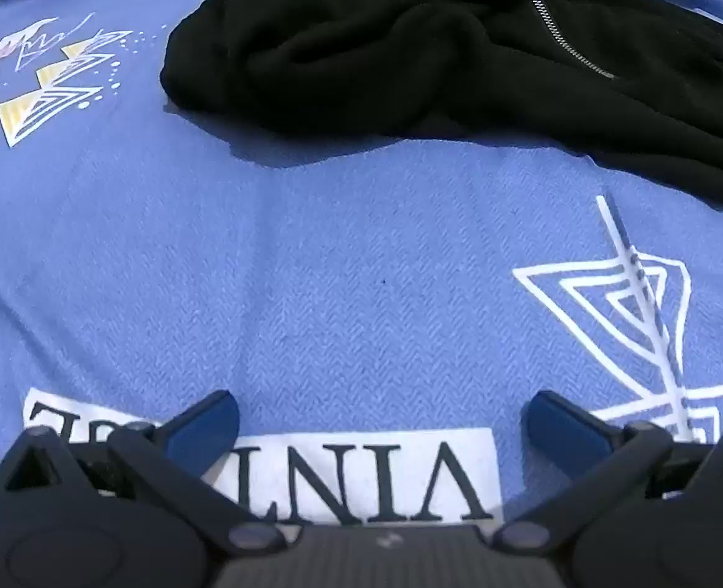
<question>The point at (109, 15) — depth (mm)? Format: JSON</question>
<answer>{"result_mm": 284}</answer>
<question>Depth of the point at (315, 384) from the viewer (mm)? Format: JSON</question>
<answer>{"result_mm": 146}</answer>
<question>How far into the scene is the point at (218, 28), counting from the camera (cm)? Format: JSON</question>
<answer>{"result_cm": 19}</answer>
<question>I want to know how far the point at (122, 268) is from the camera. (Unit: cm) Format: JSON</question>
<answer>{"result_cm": 16}</answer>
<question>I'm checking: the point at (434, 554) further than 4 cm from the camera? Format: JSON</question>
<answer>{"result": true}</answer>
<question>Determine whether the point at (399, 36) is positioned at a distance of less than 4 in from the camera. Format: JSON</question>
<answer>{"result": false}</answer>
